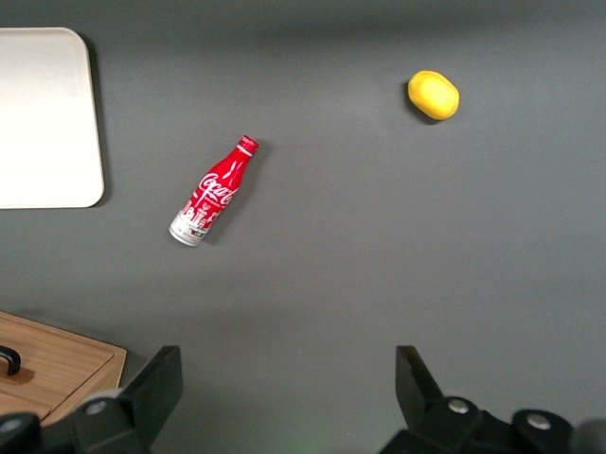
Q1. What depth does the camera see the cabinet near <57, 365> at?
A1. 0.550 m

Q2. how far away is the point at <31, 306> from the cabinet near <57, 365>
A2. 0.137 m

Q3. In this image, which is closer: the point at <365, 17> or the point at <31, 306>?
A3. the point at <365, 17>

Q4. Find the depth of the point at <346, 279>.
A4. 0.609 m

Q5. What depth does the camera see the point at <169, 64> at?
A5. 0.549 m

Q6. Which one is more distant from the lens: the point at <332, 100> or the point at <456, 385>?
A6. the point at <456, 385>

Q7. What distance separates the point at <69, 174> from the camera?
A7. 0.579 m

